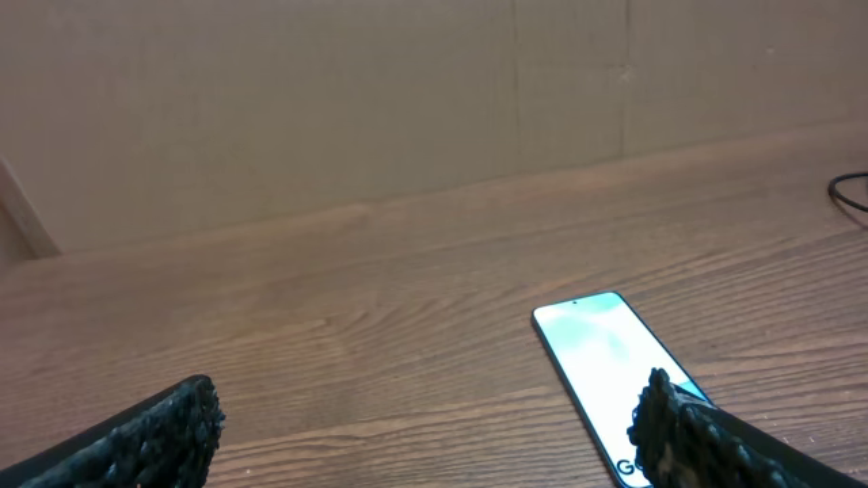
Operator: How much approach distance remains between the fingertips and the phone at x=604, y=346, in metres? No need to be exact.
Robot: Around 0.18 m
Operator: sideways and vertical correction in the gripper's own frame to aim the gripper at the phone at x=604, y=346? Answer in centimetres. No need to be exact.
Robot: 12 cm right / 13 cm down
